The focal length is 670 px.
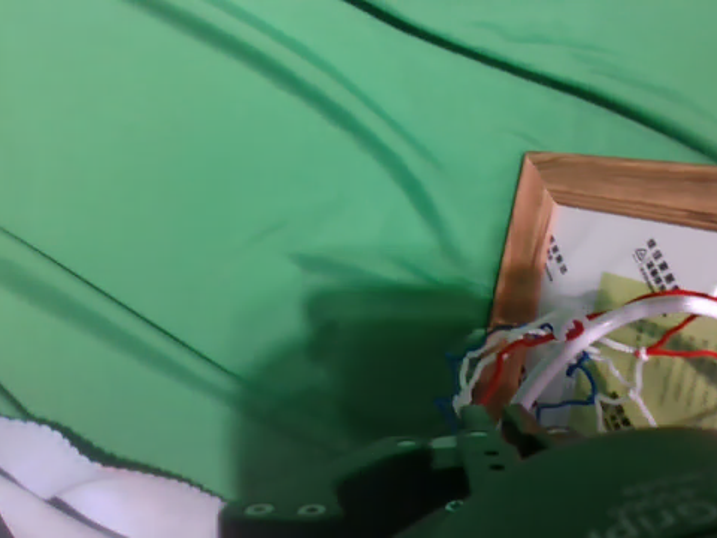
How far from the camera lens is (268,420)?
0.43m

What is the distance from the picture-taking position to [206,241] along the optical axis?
1.330ft

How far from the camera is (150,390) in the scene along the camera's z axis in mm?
413

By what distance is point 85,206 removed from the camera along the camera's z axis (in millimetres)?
394

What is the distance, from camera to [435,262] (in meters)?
0.43

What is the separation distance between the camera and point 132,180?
1.296 feet

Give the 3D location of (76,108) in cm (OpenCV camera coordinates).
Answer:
(-15.7, -9.0, 38.5)

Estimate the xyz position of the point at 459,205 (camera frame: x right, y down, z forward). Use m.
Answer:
(0.064, -0.040, 0.424)

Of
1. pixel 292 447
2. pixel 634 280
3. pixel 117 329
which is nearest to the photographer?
pixel 634 280

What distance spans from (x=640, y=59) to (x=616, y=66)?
0.02m

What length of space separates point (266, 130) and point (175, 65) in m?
0.06

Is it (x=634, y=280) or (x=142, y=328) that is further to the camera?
(x=142, y=328)

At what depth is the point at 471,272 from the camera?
0.43m

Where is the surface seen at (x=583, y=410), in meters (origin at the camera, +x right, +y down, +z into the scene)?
(0.123, 0.077, 0.365)

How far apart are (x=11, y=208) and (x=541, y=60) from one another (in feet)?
1.04

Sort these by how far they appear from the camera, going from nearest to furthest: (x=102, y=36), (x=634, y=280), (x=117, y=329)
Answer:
(x=634, y=280) → (x=102, y=36) → (x=117, y=329)

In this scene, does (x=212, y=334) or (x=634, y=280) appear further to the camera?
(x=212, y=334)

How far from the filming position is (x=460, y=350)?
17.33 inches

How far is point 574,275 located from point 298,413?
19.0cm

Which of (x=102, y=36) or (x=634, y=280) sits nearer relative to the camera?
(x=634, y=280)

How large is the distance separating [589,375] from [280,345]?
18.4 centimetres

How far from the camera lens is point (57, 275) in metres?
0.40

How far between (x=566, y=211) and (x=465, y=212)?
6.3 centimetres
